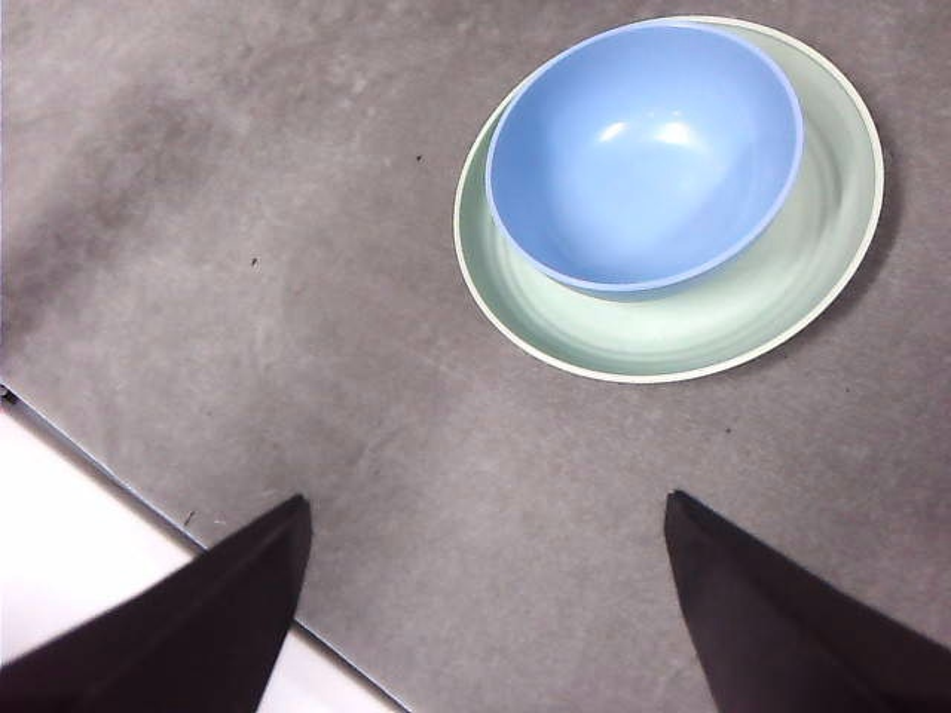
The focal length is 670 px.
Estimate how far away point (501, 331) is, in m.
0.331
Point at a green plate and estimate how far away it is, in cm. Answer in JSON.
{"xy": [728, 315], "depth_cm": 31.9}
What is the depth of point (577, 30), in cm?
41.0
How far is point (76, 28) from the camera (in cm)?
58.0
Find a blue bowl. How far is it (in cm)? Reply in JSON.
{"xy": [645, 155], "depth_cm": 36.4}
